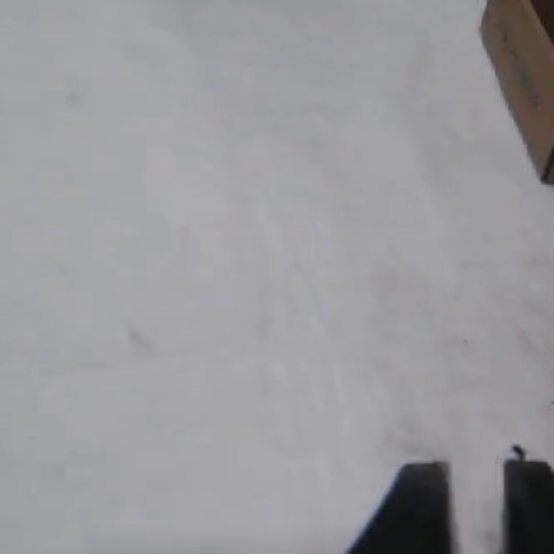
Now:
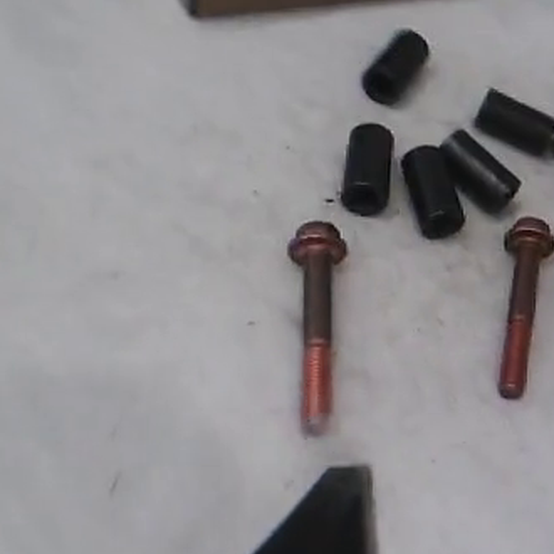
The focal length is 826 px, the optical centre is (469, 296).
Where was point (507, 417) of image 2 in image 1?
out of view
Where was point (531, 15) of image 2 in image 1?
out of view
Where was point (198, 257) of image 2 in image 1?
[523, 346]
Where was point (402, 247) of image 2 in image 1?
out of view
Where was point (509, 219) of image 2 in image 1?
out of view
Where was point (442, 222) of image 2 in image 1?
out of view
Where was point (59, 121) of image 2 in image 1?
[445, 233]
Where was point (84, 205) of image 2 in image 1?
[452, 292]
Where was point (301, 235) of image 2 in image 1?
out of view
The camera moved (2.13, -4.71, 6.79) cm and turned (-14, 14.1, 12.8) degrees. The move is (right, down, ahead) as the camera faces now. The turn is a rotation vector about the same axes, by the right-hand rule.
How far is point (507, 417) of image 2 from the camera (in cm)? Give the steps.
Same point in image 1: out of view, so can't triangulate
Estimated depth ≈ 28.2 cm
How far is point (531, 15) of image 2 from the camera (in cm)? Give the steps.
Same point in image 1: out of view, so can't triangulate
Estimated depth ≈ 42.2 cm
